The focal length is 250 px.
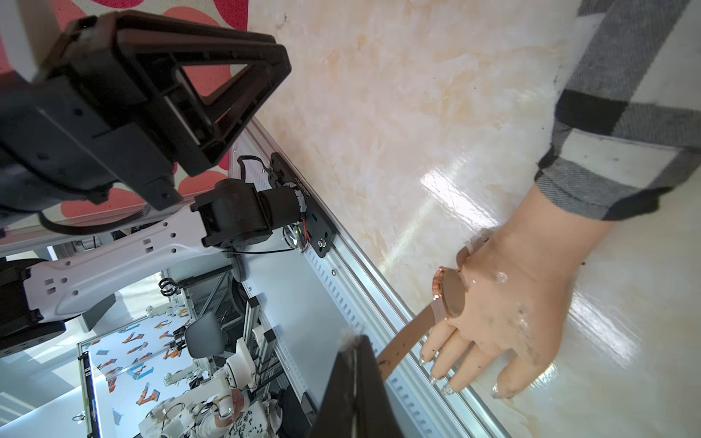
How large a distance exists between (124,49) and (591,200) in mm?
215

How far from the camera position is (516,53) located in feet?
0.553

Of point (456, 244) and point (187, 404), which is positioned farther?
point (187, 404)

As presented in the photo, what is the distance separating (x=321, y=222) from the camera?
38.0cm

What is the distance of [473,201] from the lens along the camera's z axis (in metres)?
0.212

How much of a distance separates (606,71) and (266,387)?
1.113m

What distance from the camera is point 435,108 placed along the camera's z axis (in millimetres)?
217

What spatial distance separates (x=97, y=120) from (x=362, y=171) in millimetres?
245

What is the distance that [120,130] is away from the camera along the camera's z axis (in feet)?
0.283

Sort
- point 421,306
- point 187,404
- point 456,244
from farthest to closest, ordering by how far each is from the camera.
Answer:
point 187,404 > point 421,306 > point 456,244

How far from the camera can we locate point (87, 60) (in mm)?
79

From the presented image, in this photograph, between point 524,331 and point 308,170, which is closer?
point 524,331

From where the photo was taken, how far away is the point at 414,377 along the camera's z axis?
1.033ft

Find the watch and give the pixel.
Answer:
[451, 294]

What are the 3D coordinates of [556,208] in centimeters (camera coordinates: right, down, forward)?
(11.9, -0.4, 14.0)

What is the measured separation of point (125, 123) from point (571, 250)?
22.2cm

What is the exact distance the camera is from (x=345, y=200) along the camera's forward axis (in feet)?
1.120

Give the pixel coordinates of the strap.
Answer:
(412, 337)

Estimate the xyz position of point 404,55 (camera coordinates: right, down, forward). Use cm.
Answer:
(5.1, -13.8, 22.6)
